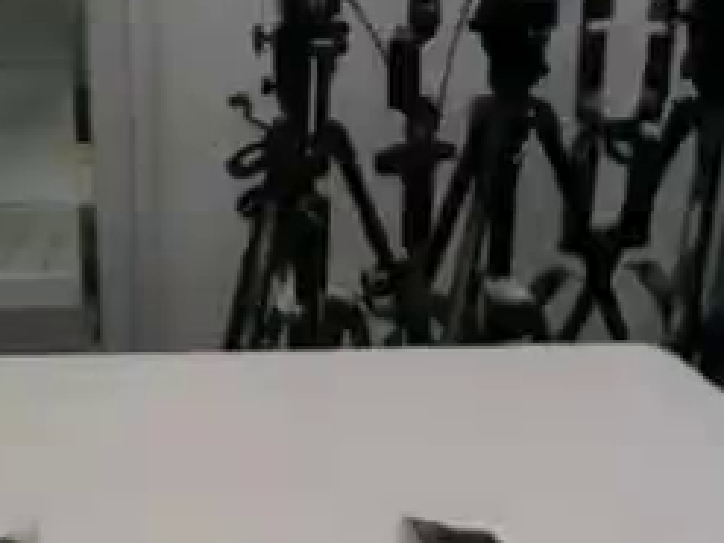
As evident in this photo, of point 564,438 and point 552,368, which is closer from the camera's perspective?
point 564,438

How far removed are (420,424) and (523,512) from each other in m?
0.113

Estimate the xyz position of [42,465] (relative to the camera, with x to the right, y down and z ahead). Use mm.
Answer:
(-178, 108, 518)

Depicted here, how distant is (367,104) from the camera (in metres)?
1.625

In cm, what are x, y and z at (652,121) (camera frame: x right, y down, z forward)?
(39.7, -20.6, 146.1)

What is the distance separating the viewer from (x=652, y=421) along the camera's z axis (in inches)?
24.28

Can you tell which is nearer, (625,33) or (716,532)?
(716,532)

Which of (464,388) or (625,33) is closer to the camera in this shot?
(464,388)

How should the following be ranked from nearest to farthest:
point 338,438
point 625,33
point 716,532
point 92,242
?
point 716,532 < point 338,438 < point 92,242 < point 625,33

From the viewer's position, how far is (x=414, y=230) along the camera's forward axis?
127.2cm

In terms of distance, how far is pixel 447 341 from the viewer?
1.261 m

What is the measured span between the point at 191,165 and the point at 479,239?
0.556 m

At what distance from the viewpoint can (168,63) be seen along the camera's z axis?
157.8 centimetres

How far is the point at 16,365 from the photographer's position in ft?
2.175

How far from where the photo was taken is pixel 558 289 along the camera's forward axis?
1440 mm

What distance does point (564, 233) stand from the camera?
1.419 m

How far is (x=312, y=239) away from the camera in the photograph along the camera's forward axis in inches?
44.08

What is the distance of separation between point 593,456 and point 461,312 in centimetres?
71.4

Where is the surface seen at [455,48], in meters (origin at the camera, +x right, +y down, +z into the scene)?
(0.134, -0.334, 1.540)

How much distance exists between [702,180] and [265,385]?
867 millimetres

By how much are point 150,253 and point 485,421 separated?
110.5 cm

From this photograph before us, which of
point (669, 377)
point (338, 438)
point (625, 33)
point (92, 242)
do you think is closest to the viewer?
point (338, 438)

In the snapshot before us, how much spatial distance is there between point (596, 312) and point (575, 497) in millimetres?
977
